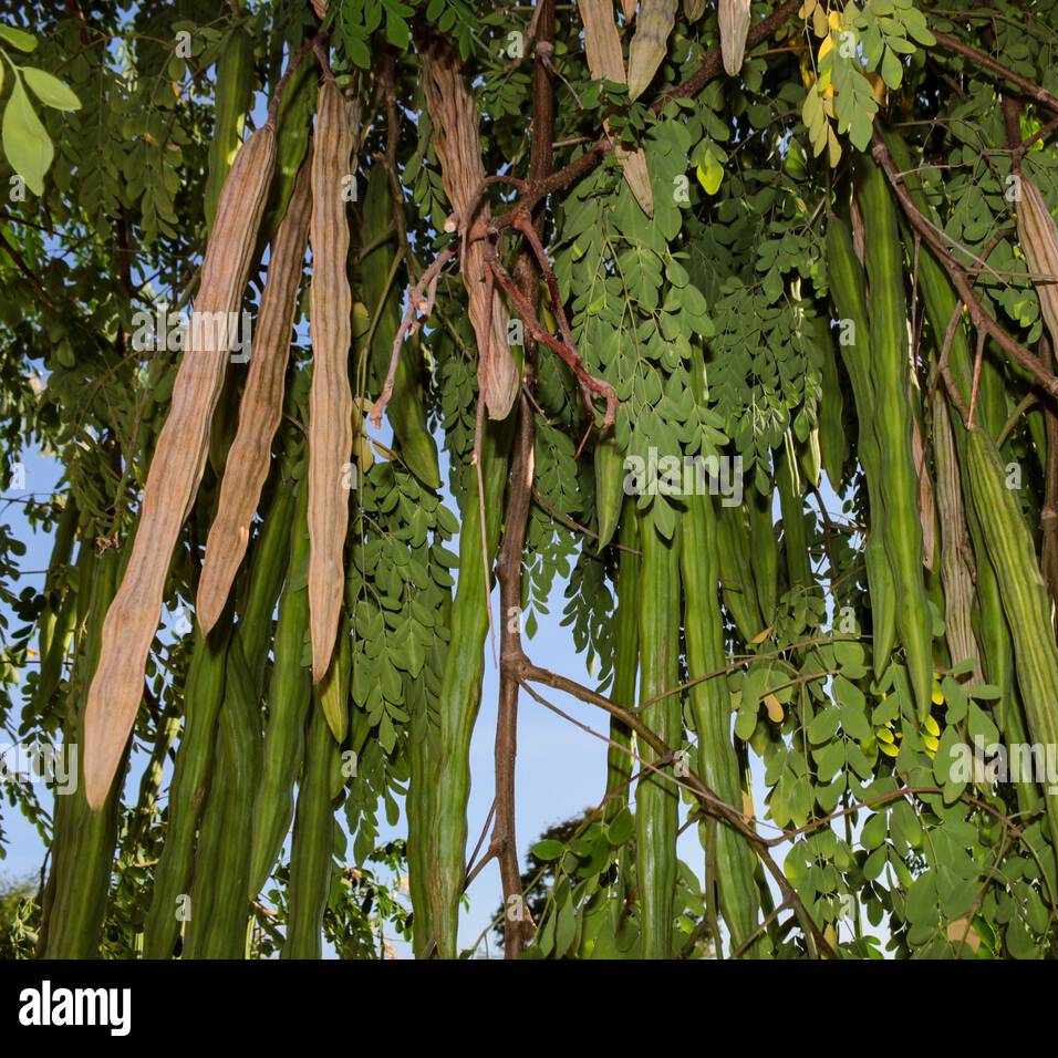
What depth does the camera see the green seed pod at (667,730) at, in m?
roughly 0.902 metres

So how far away from us is the spot at (853,742) in this picture, in m?
roughly 0.933 metres

Say the depth of the long hanging pod at (175,467). Measure in m.
roughly 0.839 metres

Camera-wise, the spot at (116,712) or the spot at (633,483), which is closer?
the spot at (116,712)

How far does the spot at (603,310) lie from the point of view of this shot, in m?
roughly 0.899 metres

